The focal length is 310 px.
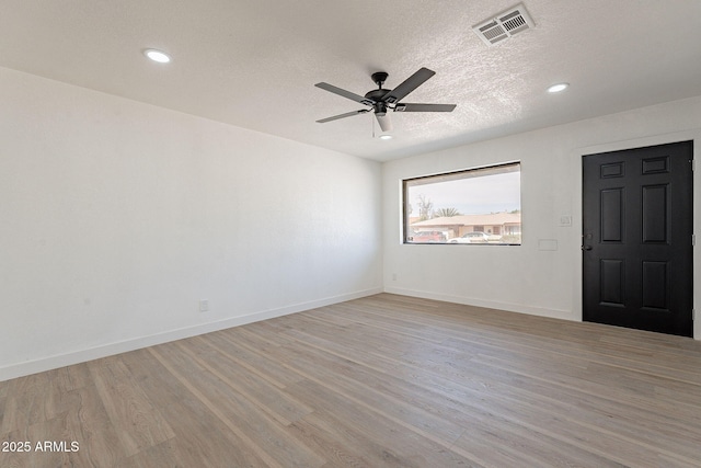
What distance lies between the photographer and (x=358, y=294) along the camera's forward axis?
5641 mm

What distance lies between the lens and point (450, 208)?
5414 millimetres

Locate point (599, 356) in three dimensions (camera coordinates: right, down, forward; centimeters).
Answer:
(231, 114, 284)

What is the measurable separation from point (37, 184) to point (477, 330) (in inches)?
185

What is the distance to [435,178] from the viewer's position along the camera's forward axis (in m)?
5.60

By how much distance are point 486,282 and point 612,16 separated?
3.58 meters

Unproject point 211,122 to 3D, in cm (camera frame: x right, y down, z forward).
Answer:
(-171, -138, 378)

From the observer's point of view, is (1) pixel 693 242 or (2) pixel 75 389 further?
(1) pixel 693 242

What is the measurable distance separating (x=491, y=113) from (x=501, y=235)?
1964 millimetres

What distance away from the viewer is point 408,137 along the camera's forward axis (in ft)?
14.7

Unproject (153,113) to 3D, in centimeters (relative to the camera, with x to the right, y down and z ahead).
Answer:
(-215, -132, 335)

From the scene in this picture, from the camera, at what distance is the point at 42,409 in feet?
6.93

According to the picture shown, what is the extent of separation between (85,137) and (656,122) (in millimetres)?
6069

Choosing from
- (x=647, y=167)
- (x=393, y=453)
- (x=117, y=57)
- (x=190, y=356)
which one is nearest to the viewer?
(x=393, y=453)

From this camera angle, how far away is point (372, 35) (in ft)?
7.13

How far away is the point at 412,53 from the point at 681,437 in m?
2.99

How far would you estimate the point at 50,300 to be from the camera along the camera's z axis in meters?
2.76

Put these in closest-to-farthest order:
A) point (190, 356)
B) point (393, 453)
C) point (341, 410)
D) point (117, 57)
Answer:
point (393, 453)
point (341, 410)
point (117, 57)
point (190, 356)

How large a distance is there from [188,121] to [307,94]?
5.14 ft

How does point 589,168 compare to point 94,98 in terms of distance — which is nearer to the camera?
point 94,98

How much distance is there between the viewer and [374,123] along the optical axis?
384cm

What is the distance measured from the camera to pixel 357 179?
5684 mm
